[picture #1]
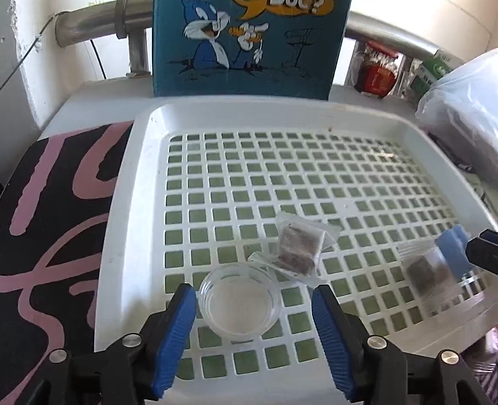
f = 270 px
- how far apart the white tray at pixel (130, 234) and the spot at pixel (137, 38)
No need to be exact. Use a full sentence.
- From the white tray at pixel (130, 234) to the spot at pixel (137, 38) it is 0.37 m.
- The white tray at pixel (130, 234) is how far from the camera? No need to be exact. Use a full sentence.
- The depth of the white tray at pixel (130, 234) is 0.13 m.
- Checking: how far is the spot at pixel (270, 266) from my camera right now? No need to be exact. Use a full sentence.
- The estimated depth of the spot at pixel (270, 266) from the camera is 0.14 m.
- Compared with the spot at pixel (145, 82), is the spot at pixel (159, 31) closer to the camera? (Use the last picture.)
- Yes.
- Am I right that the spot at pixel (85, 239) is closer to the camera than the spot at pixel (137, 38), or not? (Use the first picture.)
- Yes.
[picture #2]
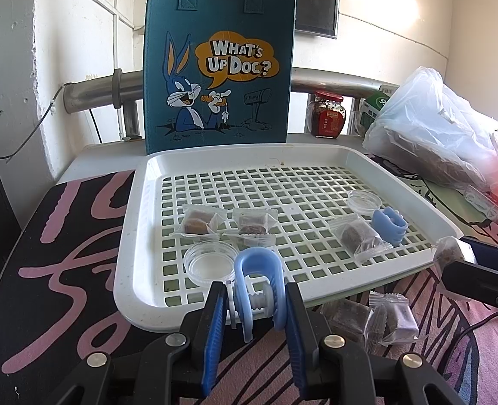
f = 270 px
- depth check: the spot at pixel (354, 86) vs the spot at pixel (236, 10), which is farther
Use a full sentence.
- Out of the spot at pixel (354, 86) and the spot at pixel (236, 10), the one further from the camera is the spot at pixel (354, 86).
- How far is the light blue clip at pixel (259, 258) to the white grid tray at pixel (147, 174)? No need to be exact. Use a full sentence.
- Measured in 3D, the distance from the light blue clip at pixel (259, 258) to the white grid tray at pixel (147, 174) is 0.20 m.
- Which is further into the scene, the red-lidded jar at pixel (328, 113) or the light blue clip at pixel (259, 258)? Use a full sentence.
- Of the red-lidded jar at pixel (328, 113) and the light blue clip at pixel (259, 258), the camera is farther from the red-lidded jar.
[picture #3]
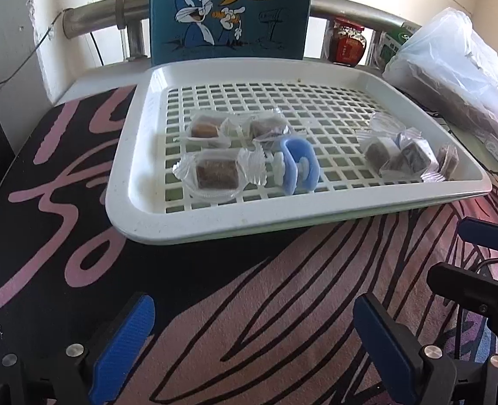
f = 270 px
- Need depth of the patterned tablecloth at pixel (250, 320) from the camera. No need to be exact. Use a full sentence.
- The camera sees the patterned tablecloth at pixel (250, 320) at a depth of 0.12 m.
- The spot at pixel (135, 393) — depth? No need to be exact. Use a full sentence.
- Looking through the camera, the spot at pixel (135, 393) is about 0.09 m away.
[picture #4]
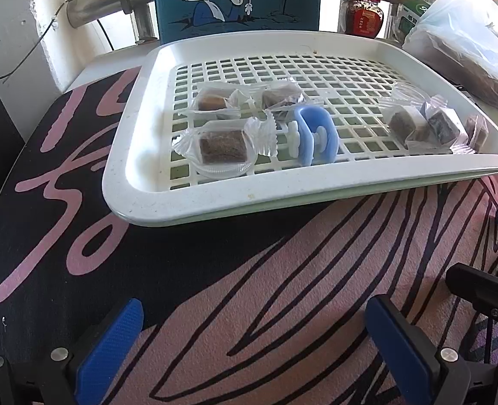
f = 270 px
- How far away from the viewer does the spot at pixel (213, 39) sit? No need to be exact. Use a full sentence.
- The estimated depth of the spot at pixel (213, 39) from the camera is 0.26 m.
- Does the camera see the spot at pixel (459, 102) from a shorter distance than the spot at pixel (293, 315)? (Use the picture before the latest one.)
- No.
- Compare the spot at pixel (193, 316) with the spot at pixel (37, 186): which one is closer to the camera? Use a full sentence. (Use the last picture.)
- Between the spot at pixel (37, 186) and the spot at pixel (193, 316), the nearer to the camera turns out to be the spot at pixel (193, 316).
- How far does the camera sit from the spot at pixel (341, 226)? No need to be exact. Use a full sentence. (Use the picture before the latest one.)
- The photo places the spot at pixel (341, 226) at a depth of 0.17 m.
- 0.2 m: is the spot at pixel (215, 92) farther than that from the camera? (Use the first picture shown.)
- Yes.
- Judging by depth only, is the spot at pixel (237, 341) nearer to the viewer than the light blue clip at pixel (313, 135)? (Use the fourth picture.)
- Yes.
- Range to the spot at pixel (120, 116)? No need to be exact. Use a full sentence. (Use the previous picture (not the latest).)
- Relative to the camera, the spot at pixel (120, 116) sits at a depth of 0.25 m.
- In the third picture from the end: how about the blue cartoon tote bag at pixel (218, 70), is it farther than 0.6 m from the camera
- No.
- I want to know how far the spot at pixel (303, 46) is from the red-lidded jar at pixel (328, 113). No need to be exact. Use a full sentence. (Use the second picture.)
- Between the spot at pixel (303, 46) and the red-lidded jar at pixel (328, 113), the distance is 1.27 m.
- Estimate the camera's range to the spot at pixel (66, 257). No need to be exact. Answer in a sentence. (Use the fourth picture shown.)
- The camera's distance to the spot at pixel (66, 257) comes out to 0.12 m.
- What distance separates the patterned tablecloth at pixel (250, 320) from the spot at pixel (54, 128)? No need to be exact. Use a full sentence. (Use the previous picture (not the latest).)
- The estimated distance from the spot at pixel (54, 128) to the patterned tablecloth at pixel (250, 320) is 0.29 m.
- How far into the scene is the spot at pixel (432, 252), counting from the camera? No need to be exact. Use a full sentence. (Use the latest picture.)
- Measured from the camera, the spot at pixel (432, 252) is 0.12 m away.
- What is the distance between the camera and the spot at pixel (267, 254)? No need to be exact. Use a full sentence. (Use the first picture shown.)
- Seen from the camera, the spot at pixel (267, 254) lies at a depth of 0.15 m.
